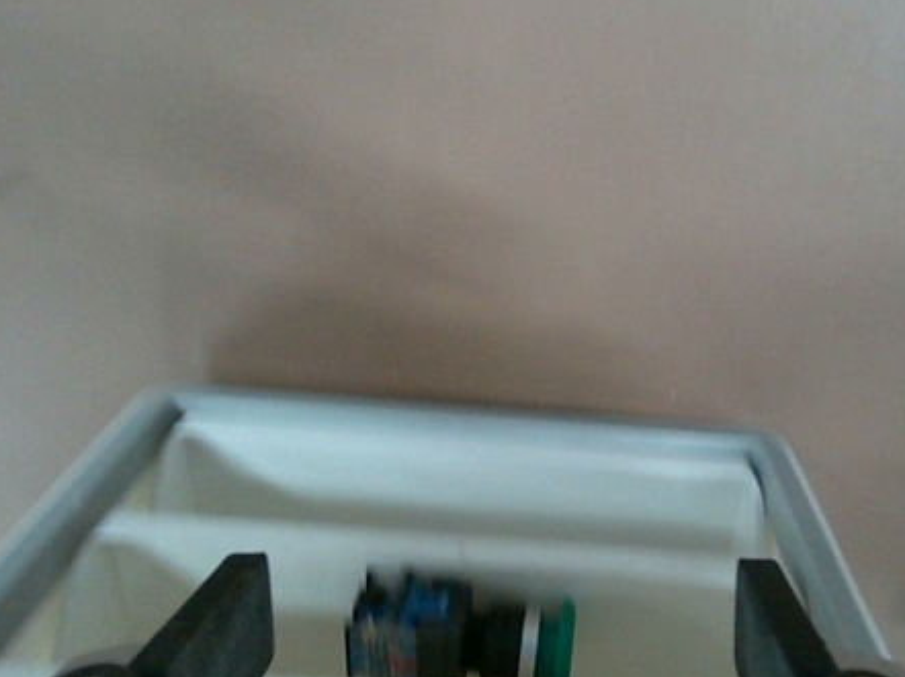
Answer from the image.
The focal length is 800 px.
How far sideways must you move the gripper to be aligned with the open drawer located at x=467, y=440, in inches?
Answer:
1.1 left
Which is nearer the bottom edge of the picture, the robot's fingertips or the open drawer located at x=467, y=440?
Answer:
the robot's fingertips
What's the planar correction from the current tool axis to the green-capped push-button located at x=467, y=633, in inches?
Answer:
0.8 left; 2.4 down
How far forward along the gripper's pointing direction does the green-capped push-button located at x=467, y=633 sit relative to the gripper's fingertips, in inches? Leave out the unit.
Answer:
4.1
